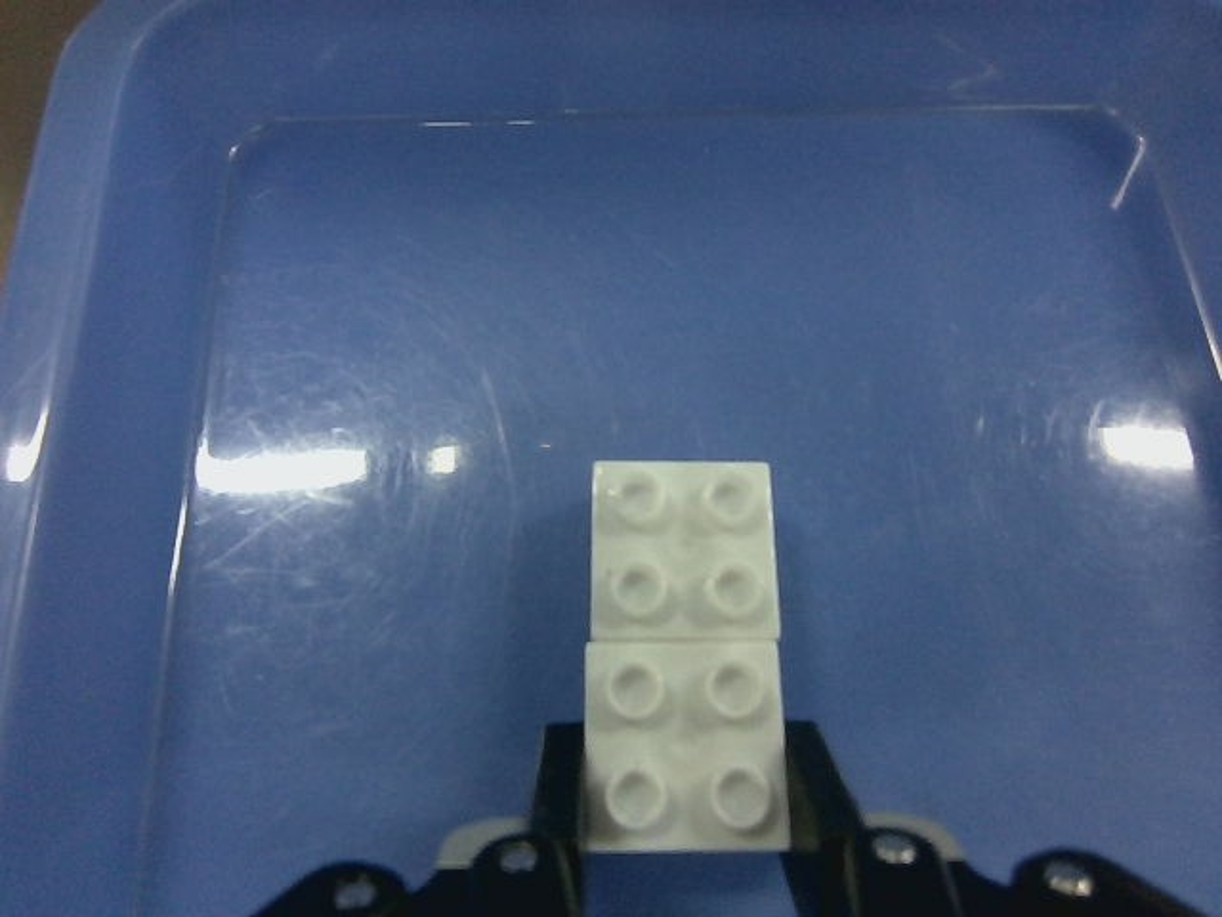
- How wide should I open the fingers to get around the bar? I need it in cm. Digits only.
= 3.2
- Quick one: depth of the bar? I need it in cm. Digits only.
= 14.7
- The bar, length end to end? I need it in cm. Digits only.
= 6.2
